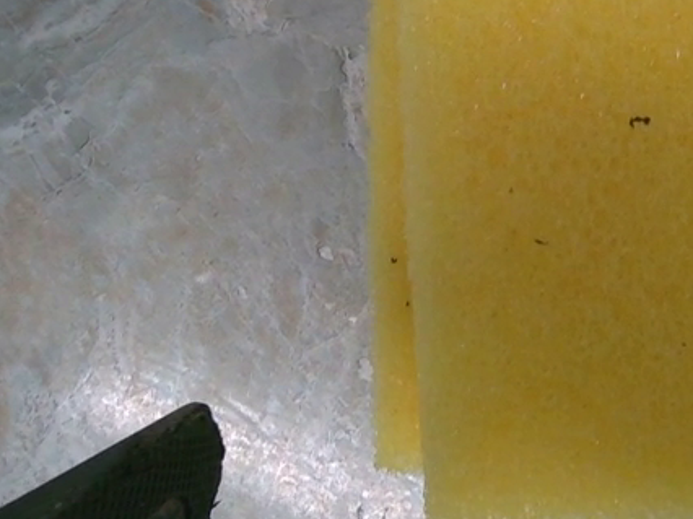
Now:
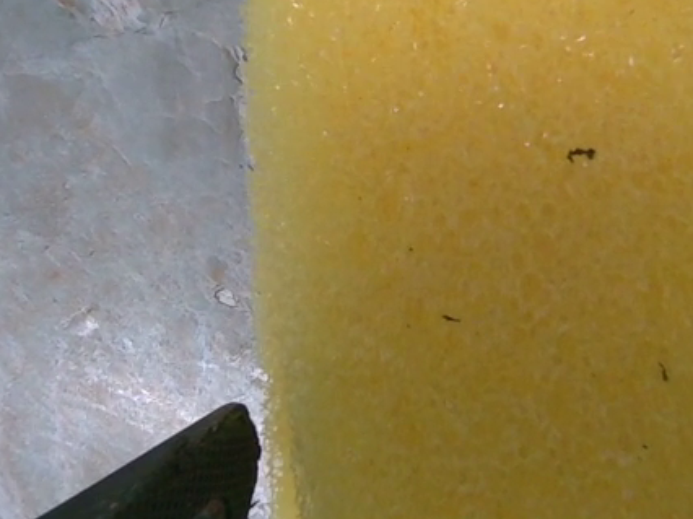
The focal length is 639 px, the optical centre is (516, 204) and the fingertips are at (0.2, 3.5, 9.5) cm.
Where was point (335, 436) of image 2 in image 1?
[450, 331]
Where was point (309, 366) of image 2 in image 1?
[431, 279]
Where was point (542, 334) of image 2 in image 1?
[608, 255]
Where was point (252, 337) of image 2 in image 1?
[347, 286]
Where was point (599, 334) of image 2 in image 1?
[651, 255]
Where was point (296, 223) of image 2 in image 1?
[426, 169]
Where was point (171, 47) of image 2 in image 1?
[290, 47]
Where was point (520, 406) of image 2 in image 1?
[590, 310]
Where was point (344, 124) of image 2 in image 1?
[464, 96]
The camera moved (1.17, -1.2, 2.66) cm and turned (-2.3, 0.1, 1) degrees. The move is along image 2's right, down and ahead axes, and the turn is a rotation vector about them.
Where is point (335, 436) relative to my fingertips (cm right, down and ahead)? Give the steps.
Same point in image 1: (450, 331)
Lens distortion: small
Without the rotation = (450, 331) rotated by (2.3, -0.1, -1) degrees = (451, 306)
Disparity in y = 306 - 436 = -130 px
Pixels from centre = 306 - 204 = 102 px
Depth = (focal length · move down - pixels from centre · move ahead) / disparity = (639 · (-1.2) - 102 · 2.66) / (-130) = (-766.8 - 271.32) / (-130) = -1038.12 / (-130) = 8.0 cm
Right of the camera = (x - centre x) · depth / focal length = (335 - 516) · 8.0 / 639 = -2.3 cm
Down from the camera = (y - centre y) · depth / focal length = (436 - 204) · 8.0 / 639 = 2.9 cm
From the fingertips = (right, down, depth) - fingertips = (-2.3, 2.9, 8.0) - (0.2, 3.5, 9.5) = (-2.5, -0.6, -1.5) cm
Would the fingertips close on that exact spot? maybe
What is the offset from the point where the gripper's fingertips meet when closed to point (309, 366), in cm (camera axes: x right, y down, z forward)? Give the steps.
Same point in image 1: (431, 279)
Lens distortion: small
Without the rotation = (431, 279) rotated by (2.3, -0.1, -1) degrees = (431, 255)
Disparity in x = 431 - 309 = 122 px
Pixels from centre = 431 - 516 = -85 px
Depth = (focal length · move right - pixels from centre · move ahead) / disparity = (639 · 1.17 - (-85) · 2.66) / 122 = (747.63 - (-226.1)) / 122 = 973.73 / 122 = 8.0 cm
Right of the camera = (x - centre x) · depth / focal length = (309 - 516) · 8.0 / 639 = -2.6 cm
Down from the camera = (y - centre y) · depth / focal length = (366 - 204) · 8.0 / 639 = 2.0 cm
From the fingertips = (right, down, depth) - fingertips = (-2.6, 2.0, 8.0) - (0.2, 3.5, 9.5) = (-2.8, -1.5, -1.5) cm
Would the fingertips close on that exact spot? no
